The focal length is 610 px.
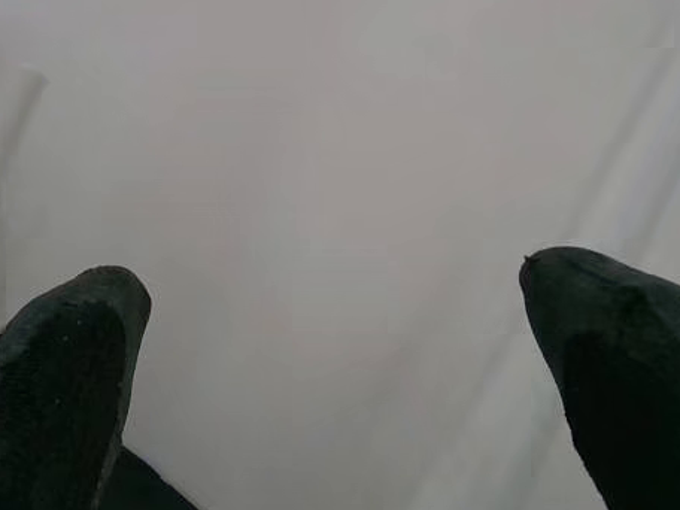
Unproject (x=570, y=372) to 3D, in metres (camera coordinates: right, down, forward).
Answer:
(0.032, 0.016, 0.087)

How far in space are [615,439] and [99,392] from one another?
0.213ft

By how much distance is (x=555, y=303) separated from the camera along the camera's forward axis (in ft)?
0.30

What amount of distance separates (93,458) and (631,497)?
0.07 metres

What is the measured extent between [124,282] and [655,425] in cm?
7.4

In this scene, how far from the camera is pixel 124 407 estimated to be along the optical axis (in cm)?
8.8

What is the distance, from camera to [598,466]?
0.270 feet

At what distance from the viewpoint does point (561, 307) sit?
9.0 centimetres

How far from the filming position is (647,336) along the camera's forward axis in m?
0.07

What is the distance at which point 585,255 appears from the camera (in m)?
0.09

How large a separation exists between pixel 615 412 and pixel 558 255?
27 millimetres

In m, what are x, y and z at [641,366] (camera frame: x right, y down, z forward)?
(0.035, 0.013, 0.073)

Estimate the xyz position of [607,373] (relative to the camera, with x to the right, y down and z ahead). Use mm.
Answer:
(33, 15, 79)

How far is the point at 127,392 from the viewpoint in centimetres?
8.9

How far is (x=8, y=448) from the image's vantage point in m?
0.06

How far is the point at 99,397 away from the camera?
77 mm
